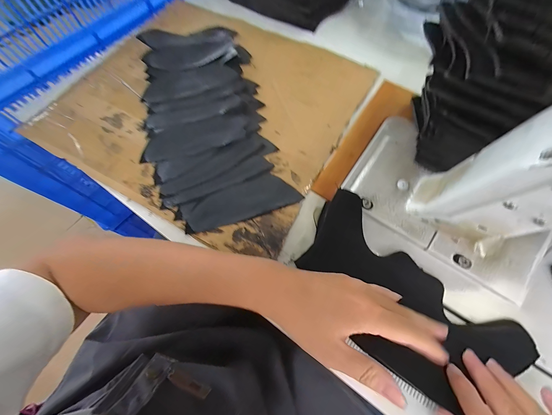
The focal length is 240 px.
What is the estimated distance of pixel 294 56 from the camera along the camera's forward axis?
378mm

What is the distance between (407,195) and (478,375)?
0.563 ft

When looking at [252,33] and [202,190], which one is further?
[252,33]

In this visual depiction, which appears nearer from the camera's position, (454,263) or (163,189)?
(454,263)

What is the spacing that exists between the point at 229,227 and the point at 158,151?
144 mm

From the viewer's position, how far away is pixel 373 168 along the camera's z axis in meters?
0.29

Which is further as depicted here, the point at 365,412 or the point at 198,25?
the point at 198,25

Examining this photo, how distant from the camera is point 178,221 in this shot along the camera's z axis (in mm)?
277

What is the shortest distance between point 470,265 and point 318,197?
172mm

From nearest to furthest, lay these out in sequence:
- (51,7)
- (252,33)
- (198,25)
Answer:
(252,33) → (198,25) → (51,7)

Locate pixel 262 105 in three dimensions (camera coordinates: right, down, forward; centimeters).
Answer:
(-2.0, -14.7, 34.3)

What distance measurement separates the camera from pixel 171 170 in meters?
0.30

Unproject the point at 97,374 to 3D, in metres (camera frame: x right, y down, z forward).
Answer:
(-0.240, 0.224, 0.320)

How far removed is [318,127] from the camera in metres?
0.33

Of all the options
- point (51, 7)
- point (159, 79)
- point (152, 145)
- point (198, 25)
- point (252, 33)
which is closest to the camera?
point (152, 145)

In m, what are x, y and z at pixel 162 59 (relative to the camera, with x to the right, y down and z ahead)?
(-0.167, -0.217, 0.352)

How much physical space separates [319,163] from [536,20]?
0.20 metres

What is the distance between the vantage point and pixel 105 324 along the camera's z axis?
39.0 centimetres

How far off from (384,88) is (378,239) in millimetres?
213

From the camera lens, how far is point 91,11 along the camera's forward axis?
0.72 metres

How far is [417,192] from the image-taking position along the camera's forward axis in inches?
10.58

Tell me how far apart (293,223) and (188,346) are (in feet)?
0.88

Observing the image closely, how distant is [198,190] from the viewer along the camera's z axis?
290 millimetres
